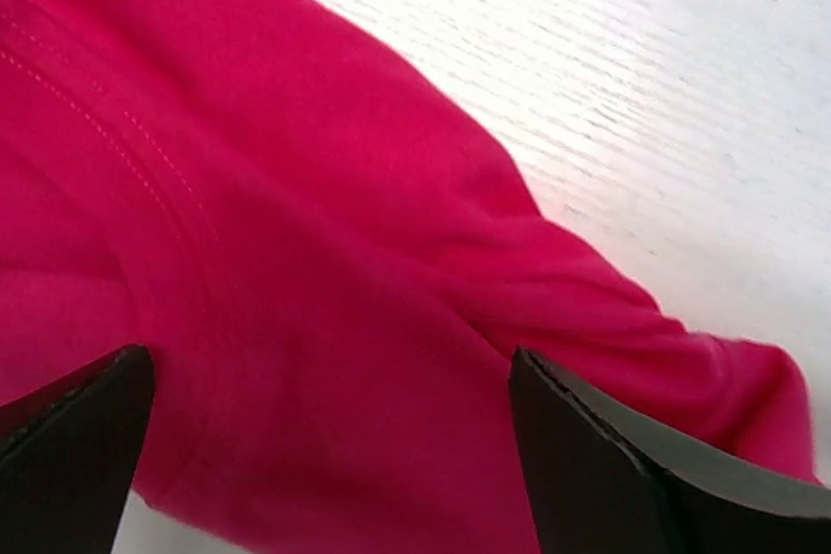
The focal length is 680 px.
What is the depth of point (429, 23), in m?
0.178
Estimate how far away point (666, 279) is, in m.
0.186
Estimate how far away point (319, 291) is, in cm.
16.3
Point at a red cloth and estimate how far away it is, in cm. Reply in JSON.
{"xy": [92, 138], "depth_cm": 15.6}
